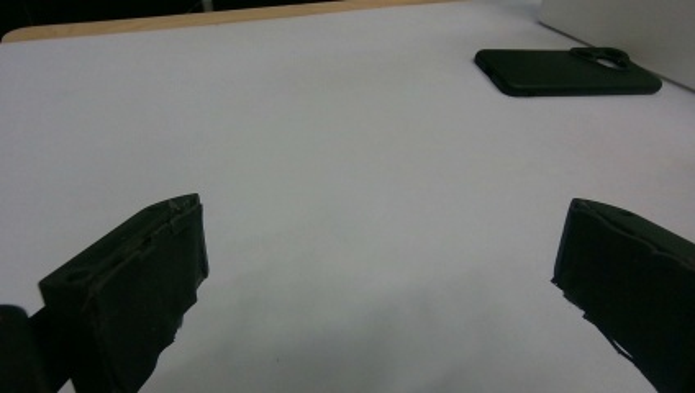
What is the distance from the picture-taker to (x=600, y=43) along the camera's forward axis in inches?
15.43

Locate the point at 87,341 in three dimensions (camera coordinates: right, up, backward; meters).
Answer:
(-0.041, -0.023, -0.056)

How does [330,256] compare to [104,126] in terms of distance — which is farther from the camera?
[104,126]

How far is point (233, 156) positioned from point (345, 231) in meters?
0.090

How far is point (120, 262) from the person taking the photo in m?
0.061

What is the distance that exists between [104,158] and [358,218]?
158mm

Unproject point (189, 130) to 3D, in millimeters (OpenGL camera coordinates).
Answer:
(-107, 45, -239)

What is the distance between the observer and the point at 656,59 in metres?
0.354

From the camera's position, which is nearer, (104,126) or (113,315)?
(113,315)

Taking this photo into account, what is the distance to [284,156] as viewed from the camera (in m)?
0.228

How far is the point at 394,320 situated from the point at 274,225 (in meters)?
0.078

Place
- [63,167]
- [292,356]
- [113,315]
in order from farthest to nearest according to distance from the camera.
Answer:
[63,167] → [292,356] → [113,315]

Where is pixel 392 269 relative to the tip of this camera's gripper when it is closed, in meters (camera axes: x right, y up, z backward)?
(0.012, -0.028, -0.062)

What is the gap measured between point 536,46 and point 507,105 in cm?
15.5

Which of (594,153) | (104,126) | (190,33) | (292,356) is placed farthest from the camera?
(190,33)

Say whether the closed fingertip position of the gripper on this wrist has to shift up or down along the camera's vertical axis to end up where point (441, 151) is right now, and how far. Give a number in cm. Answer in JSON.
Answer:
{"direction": "up", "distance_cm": 3.9}

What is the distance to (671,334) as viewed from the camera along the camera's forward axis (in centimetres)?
6.5

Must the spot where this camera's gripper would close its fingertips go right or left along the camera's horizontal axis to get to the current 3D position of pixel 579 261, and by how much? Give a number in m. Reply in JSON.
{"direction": "right", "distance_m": 0.044}

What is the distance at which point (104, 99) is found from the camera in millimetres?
258

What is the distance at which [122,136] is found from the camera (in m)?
0.229

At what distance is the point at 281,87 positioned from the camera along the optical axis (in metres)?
0.288

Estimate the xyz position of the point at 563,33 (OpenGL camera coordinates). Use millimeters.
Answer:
(260, 197, -426)

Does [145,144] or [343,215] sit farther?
[145,144]

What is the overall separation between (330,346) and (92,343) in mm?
103

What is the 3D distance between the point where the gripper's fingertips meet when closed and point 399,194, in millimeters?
102

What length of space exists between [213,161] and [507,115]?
22.5cm

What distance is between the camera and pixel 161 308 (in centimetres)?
7.1
